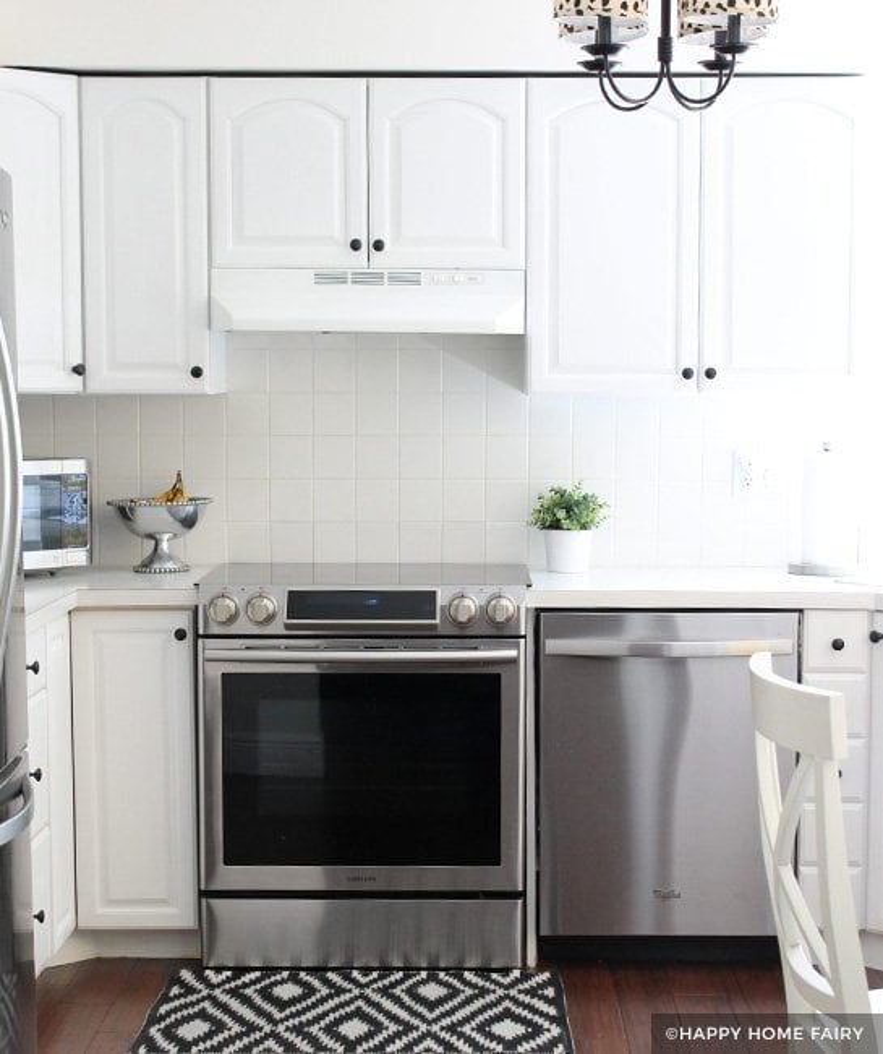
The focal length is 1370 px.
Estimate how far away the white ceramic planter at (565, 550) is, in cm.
377.7
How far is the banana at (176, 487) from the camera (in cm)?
380.1
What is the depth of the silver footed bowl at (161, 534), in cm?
373.4
